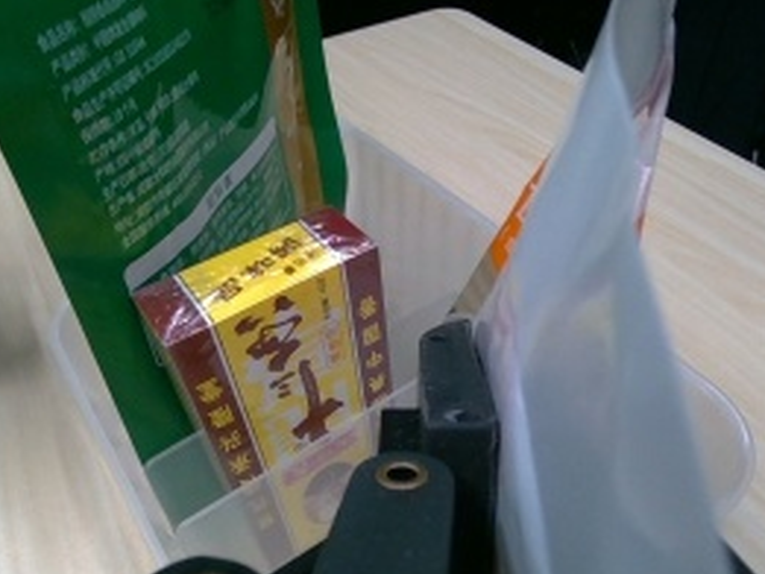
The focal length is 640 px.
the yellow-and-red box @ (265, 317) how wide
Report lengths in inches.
About 2.2 in across.
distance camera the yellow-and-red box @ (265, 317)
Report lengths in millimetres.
Close to 151 mm.
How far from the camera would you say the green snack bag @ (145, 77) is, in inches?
Maybe 5.2 in.
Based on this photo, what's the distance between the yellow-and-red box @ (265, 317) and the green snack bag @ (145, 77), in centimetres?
Close to 5.7 cm.
